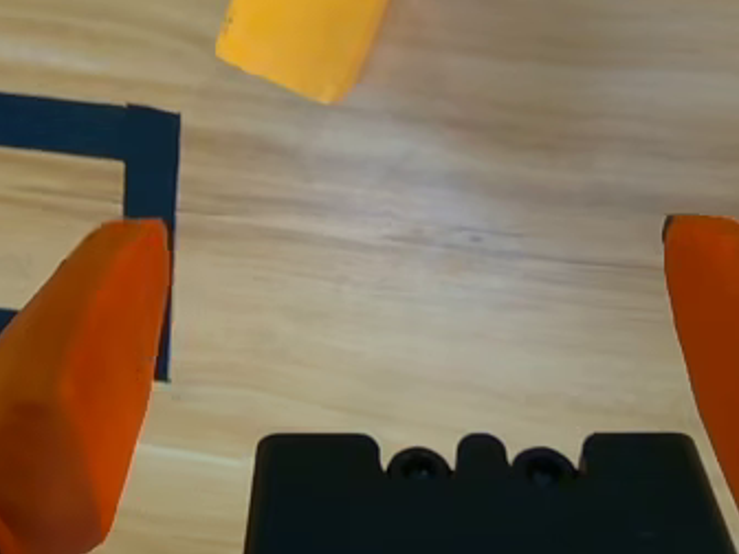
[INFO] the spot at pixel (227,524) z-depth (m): 0.345
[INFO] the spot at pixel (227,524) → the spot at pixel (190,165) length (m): 0.143
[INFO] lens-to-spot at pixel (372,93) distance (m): 0.280
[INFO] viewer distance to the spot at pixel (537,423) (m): 0.312
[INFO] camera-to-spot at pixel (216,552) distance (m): 0.351
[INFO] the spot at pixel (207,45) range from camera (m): 0.283
